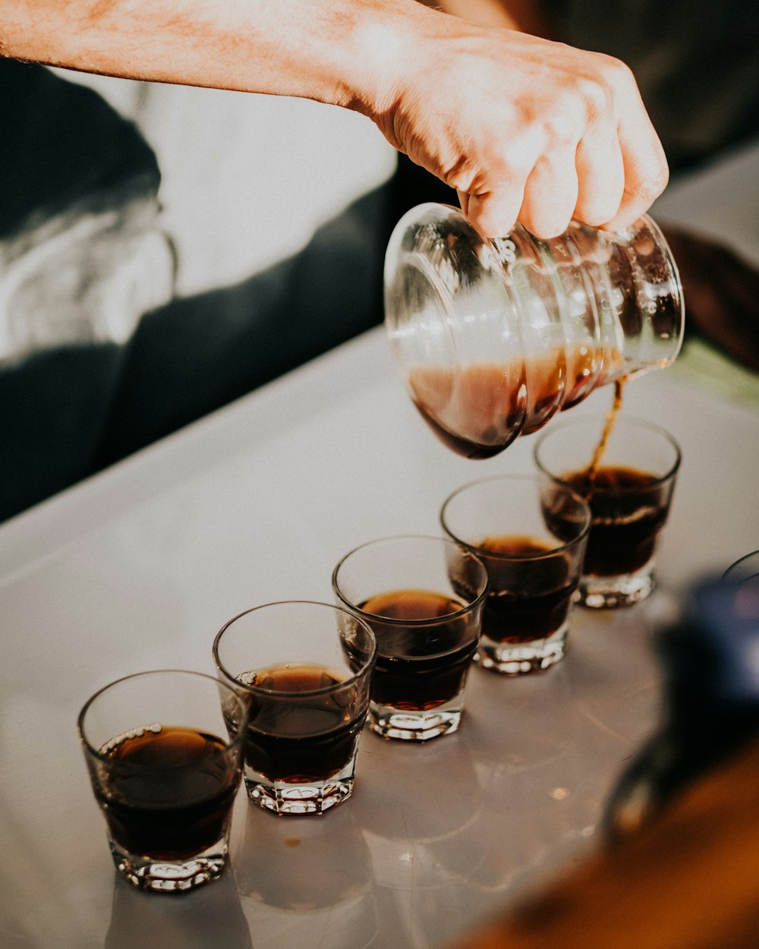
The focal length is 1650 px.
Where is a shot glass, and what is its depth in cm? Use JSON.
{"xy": [165, 774], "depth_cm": 61.5}
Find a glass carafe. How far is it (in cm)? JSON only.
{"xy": [521, 320], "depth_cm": 67.4}
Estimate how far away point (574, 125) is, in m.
0.653
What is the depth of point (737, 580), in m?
0.720
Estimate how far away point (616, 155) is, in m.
0.663
